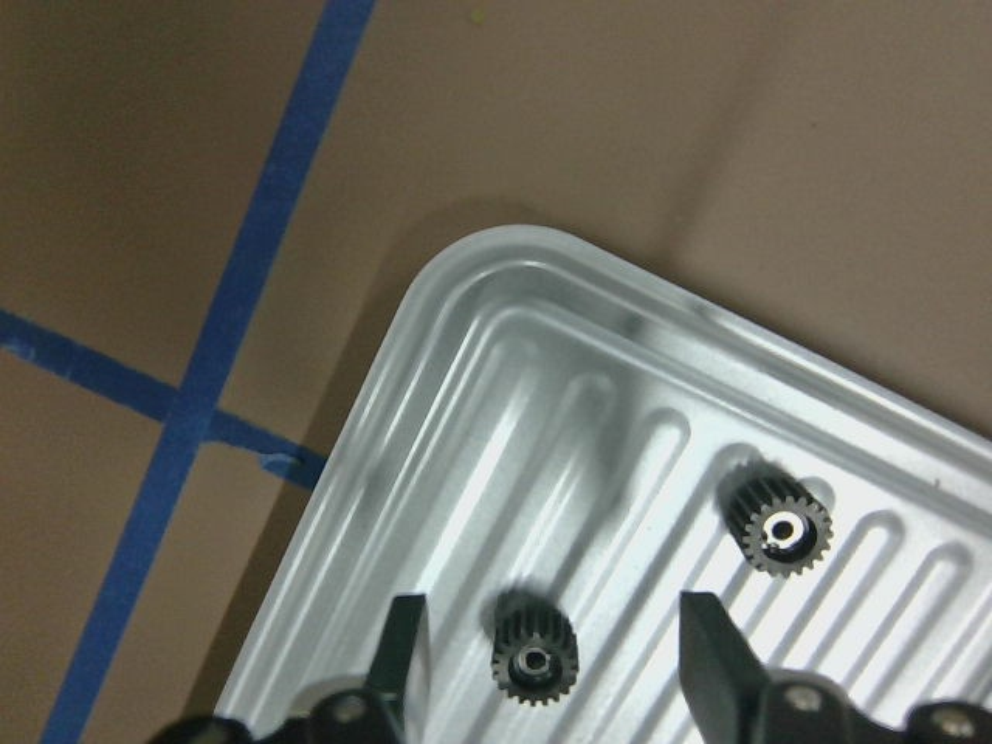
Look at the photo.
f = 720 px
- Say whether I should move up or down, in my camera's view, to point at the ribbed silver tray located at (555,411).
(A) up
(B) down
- (A)
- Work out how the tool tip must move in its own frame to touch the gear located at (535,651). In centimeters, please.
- left 0.3 centimetres, down 1.5 centimetres, forward 2.0 centimetres
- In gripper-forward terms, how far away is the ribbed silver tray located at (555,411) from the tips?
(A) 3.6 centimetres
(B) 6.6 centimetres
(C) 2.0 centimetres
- (C)
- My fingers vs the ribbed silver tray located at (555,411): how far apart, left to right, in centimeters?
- right 0.2 centimetres
